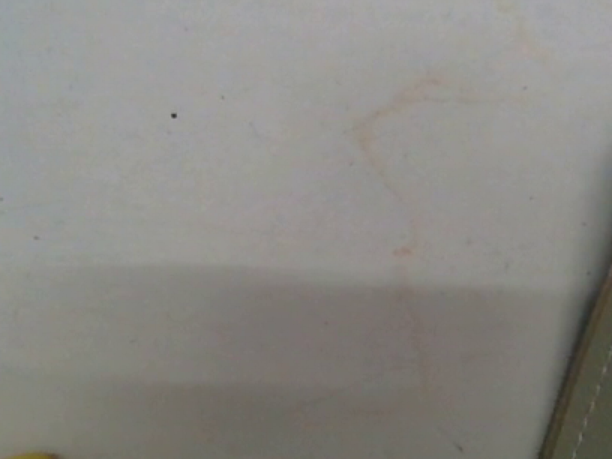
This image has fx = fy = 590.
Query: depth from camera for the point at 452,246
Result: 0.074 metres.
Query: depth from camera for the point at 260,420
Result: 0.082 metres.
Query: depth from camera for the point at 593,321
Result: 0.073 metres.
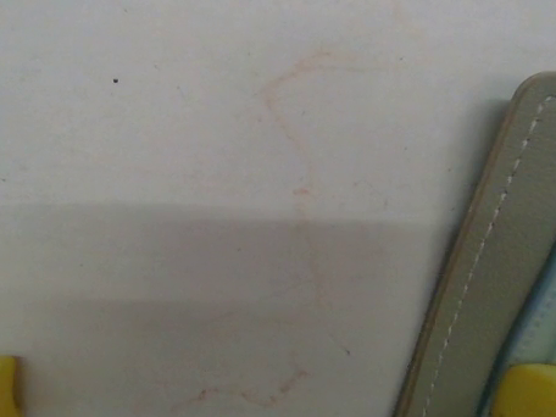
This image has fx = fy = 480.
Query: depth from camera for the point at 522,1
Result: 0.067 metres.
Query: depth from camera for the point at 441,170
Result: 0.074 metres.
Query: depth from camera for the point at 209,305
Result: 0.082 metres.
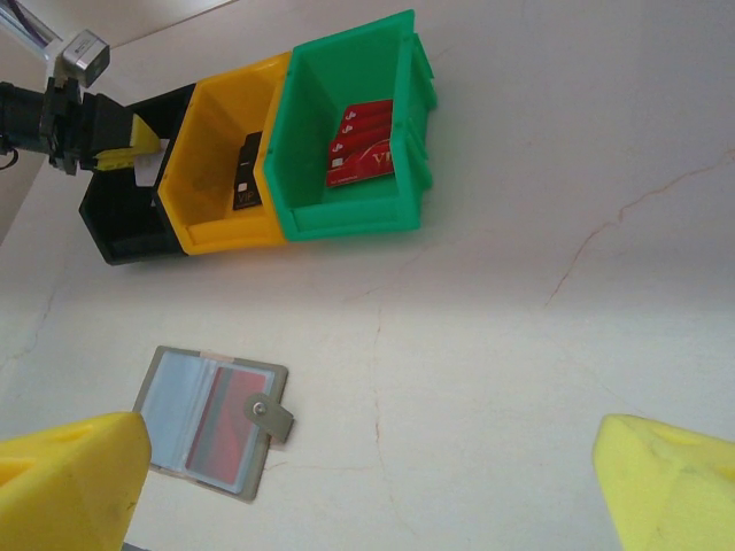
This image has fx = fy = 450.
Query: depth from camera for the point at 82,382
Result: 0.477 metres.
Query: depth from camera for the point at 531,169
Result: 0.350 metres.
Query: depth from camera for the point at 103,456
Result: 0.080 metres.
